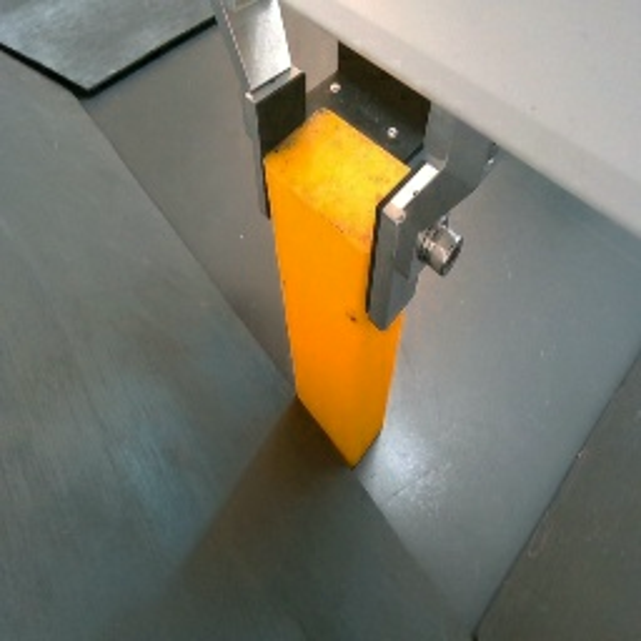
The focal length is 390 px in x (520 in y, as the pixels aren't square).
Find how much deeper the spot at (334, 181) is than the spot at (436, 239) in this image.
25 mm farther.
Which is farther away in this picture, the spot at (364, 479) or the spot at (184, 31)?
The spot at (184, 31) is further.
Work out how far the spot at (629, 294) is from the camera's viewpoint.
286 mm or so.
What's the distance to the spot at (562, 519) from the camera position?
It's 210 mm away.
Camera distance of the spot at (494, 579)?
It's 213 mm away.
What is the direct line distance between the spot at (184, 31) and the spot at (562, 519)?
I get 510 mm.
